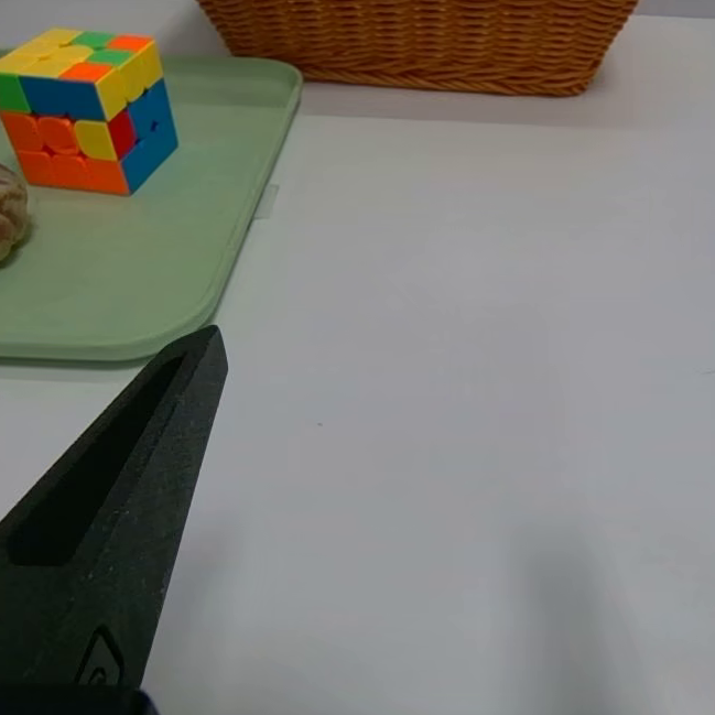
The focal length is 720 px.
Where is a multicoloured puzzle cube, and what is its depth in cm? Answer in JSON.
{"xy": [78, 91], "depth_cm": 30.7}
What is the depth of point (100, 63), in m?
0.32
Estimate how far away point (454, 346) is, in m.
0.28
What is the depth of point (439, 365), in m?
0.27
